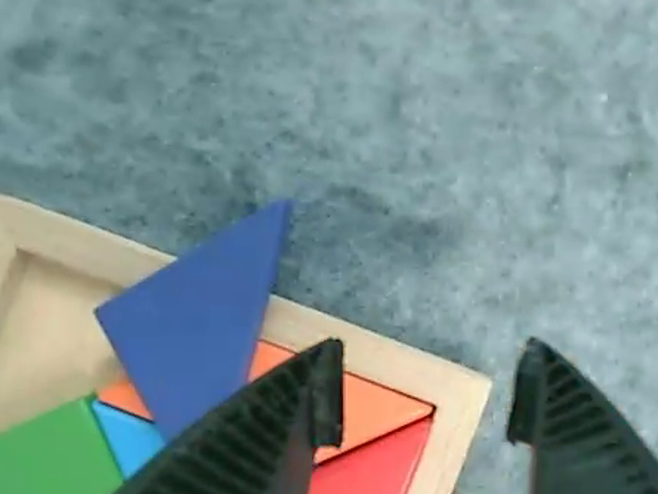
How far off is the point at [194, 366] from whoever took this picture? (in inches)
5.7

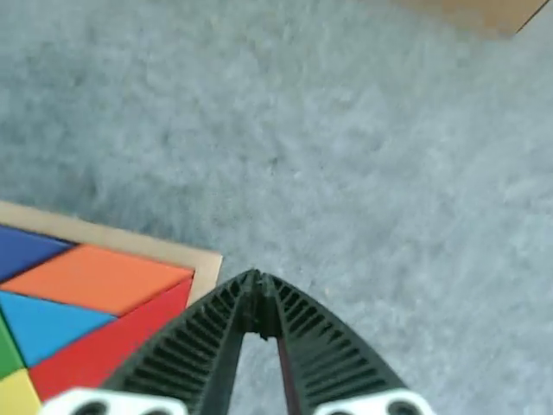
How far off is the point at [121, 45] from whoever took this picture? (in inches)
8.4

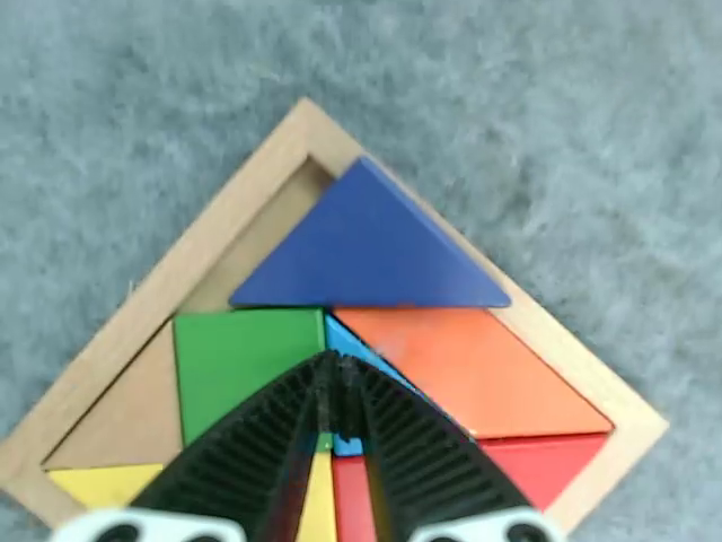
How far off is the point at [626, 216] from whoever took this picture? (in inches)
5.2

